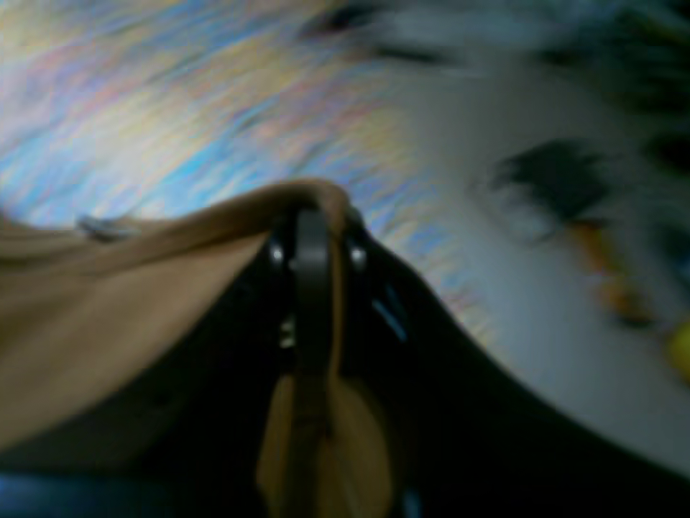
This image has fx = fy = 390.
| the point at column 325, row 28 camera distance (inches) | 21.3 |
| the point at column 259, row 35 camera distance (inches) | 18.7 |
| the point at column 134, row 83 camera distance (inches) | 14.0 |
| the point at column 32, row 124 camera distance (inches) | 11.6 |
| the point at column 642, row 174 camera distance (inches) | 23.0 |
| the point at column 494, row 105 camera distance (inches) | 22.4 |
